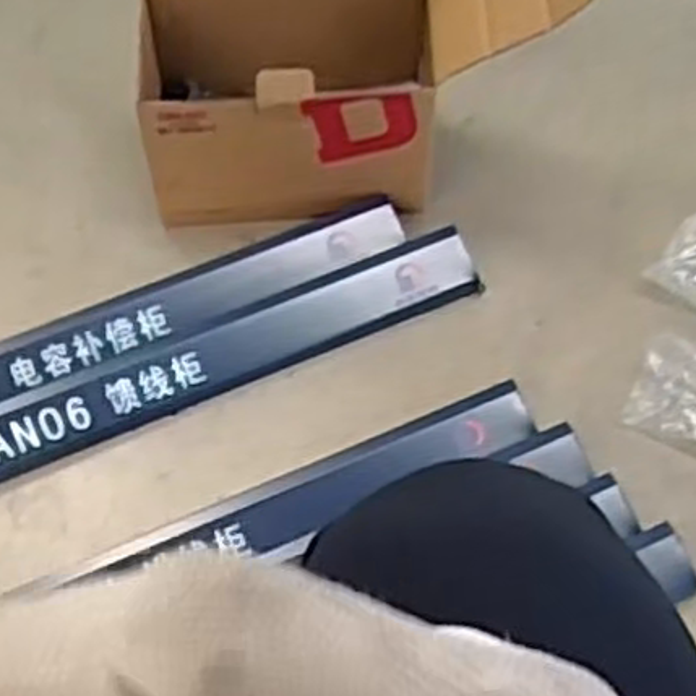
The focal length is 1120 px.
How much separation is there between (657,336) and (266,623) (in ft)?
3.27

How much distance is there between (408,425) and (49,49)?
642 mm

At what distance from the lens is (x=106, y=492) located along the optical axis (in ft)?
3.40

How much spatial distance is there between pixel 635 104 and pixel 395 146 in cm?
34.4

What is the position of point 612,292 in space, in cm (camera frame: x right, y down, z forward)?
(25.9, -4.9, 114.6)

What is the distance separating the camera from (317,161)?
1.14 meters

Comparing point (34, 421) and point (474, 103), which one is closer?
point (34, 421)

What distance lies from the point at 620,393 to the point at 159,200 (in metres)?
0.49

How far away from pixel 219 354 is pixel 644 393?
1.336 feet

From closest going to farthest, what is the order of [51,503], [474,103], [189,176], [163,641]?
[163,641] < [51,503] < [189,176] < [474,103]

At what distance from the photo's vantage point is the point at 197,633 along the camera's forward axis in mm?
114

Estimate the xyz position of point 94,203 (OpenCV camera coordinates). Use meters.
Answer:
(-0.270, -0.149, 1.224)

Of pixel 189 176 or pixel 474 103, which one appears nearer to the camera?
pixel 189 176

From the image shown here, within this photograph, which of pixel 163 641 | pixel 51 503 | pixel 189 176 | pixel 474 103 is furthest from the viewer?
pixel 474 103

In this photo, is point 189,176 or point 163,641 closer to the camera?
point 163,641

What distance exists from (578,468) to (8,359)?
551mm

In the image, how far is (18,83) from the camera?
131.9cm

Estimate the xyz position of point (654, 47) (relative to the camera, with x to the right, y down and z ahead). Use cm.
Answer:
(34.8, -33.3, 138.4)

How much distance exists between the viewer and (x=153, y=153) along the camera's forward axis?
44.04 inches

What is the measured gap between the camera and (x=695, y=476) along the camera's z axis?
102.9 centimetres

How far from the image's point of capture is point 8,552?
1.00 m

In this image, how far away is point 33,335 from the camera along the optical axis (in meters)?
1.10

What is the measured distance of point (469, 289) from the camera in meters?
1.16
